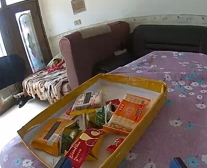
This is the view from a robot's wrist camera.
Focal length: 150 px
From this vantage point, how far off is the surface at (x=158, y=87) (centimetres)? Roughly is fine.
38 cm
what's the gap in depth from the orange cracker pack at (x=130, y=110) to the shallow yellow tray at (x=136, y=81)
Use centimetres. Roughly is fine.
11 cm
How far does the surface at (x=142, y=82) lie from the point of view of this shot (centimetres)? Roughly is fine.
41 cm
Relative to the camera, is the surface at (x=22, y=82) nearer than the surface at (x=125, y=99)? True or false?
False
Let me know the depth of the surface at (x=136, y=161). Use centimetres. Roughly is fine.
22 cm
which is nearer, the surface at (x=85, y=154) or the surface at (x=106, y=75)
The surface at (x=85, y=154)
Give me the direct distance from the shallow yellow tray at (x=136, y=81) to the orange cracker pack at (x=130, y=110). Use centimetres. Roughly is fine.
13 cm
